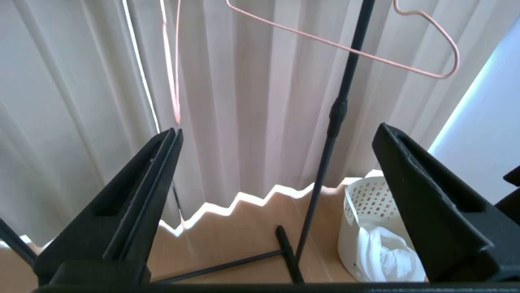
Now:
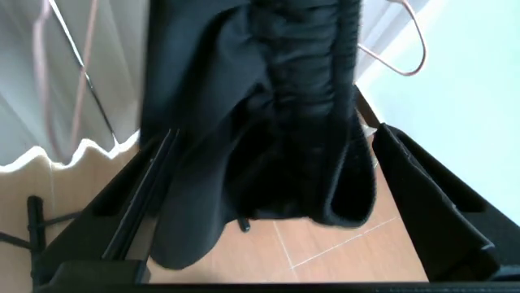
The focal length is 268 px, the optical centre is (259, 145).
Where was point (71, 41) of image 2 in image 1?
[154, 122]
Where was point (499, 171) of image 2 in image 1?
out of view
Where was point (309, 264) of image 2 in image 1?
out of view
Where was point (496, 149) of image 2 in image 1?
out of view
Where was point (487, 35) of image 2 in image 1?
out of view
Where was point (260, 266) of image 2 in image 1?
out of view
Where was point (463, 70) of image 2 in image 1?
out of view
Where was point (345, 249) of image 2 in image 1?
out of view
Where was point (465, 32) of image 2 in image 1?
out of view
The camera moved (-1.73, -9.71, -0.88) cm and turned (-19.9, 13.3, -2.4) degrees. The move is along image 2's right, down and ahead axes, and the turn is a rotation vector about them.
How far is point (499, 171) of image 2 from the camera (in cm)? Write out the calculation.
Same point in image 1: out of view, so can't triangulate
Depth: about 114.0 cm
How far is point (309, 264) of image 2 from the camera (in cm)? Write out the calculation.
Same point in image 1: out of view, so can't triangulate
Depth: about 119.7 cm
